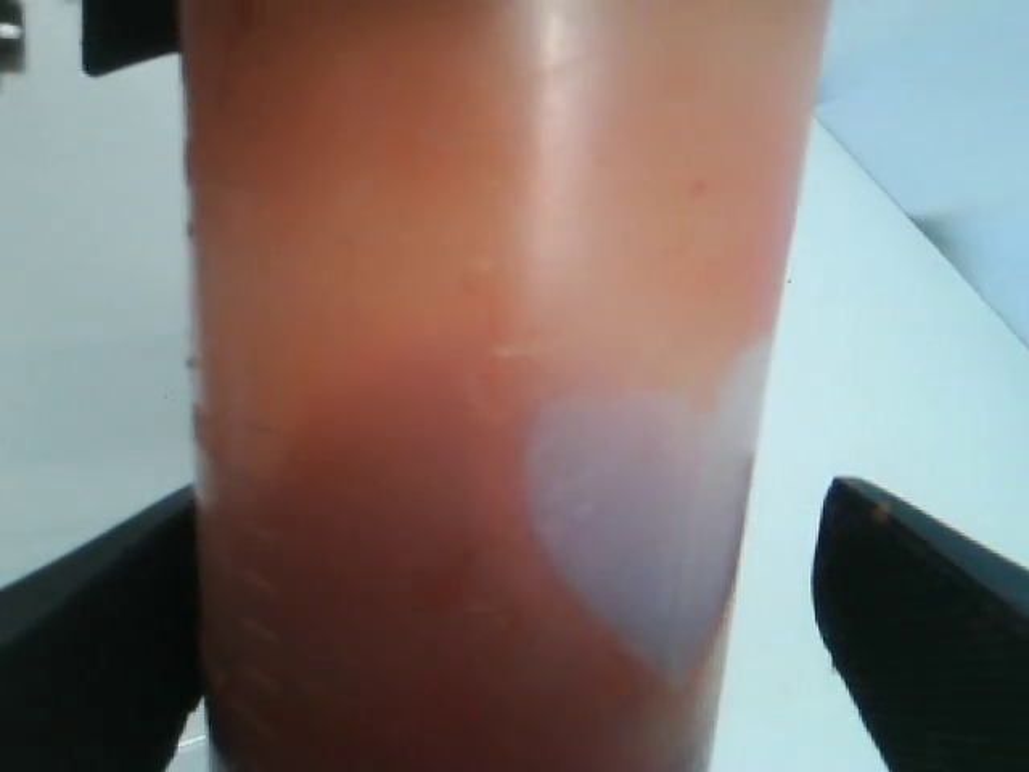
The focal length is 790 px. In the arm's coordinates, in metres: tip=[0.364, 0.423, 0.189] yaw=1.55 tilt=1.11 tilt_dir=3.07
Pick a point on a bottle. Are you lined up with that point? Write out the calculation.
Bottle: pixel (484, 322)
Spot straight below the gripper: (523, 576)
Offset right in the picture ≈ -0.013 m
Offset up in the picture ≈ -0.007 m (measured in the arm's xy plane; from this camera angle, the point appears above the landing spot)
Picture right, in the arm's axes = (cos(yaw), sin(yaw)) = (cos(1.55), sin(1.55)) = (0.021, 1.000)
Picture up, in the arm's axes = (-sin(yaw), cos(yaw)) = (-1.000, 0.021)
Move = offset right × picture right + offset up × picture up = -0.013 × (0.021, 1.000) + (-0.007) × (-1.000, 0.021) = (0.007, -0.013) m
New position = tip + move = (0.364, 0.423) + (0.007, -0.013) = (0.371, 0.410) m
Distance to move = √(0.007² + (-0.013)²) = 0.015 m
Lined up (within 0.02 m)? 0.015 < 0.02, so yes
